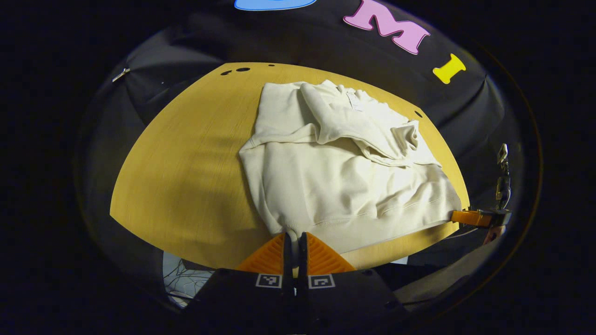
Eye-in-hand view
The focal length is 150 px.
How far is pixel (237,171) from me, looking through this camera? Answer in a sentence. Measured from the camera, pixel (237,171) is 8.1 in away.
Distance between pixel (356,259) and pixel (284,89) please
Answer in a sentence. A straight line from pixel (356,259) to pixel (284,89) would be 17.4 in long.
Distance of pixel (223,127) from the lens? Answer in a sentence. The photo places pixel (223,127) at a depth of 9.8 in.
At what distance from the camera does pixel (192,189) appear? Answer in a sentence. The estimated depth of pixel (192,189) from the camera is 7.0 in.
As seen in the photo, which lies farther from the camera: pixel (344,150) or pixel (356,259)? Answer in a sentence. Between pixel (344,150) and pixel (356,259), the object deeper in the scene is pixel (344,150).
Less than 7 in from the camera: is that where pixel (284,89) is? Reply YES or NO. NO
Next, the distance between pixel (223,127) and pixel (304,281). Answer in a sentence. The real-world distance between pixel (223,127) and pixel (304,281) is approximately 11.4 in.
